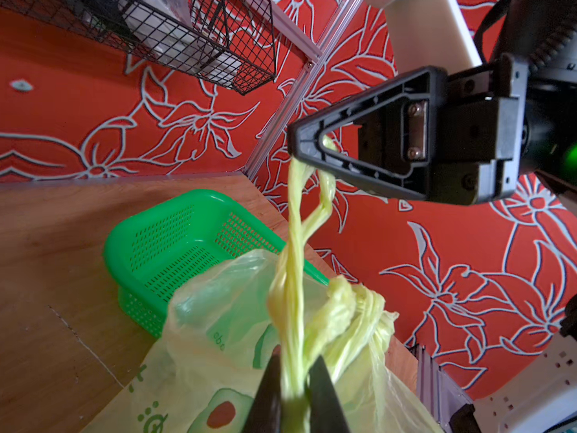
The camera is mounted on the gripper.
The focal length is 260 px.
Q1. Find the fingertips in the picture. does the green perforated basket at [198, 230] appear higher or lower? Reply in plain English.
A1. In the picture, the green perforated basket at [198, 230] appears higher than the fingertips.

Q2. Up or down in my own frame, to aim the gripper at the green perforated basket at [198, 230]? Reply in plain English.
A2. In the tool frame, pointing straight at the green perforated basket at [198, 230] requires the gripper to move down.

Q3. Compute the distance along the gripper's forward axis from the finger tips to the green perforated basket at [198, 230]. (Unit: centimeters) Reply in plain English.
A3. Counting only the direction the gripper points, the green perforated basket at [198, 230] is ahead of the jaw tips by 37.3 cm.

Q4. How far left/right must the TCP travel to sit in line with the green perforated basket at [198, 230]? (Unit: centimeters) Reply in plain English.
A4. In the left-right direction, the green perforated basket at [198, 230] is displaced from the claw by 18.9 cm to the left.

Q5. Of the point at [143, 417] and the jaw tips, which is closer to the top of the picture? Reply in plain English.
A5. The jaw tips are closer to the top edge than the point at [143, 417].

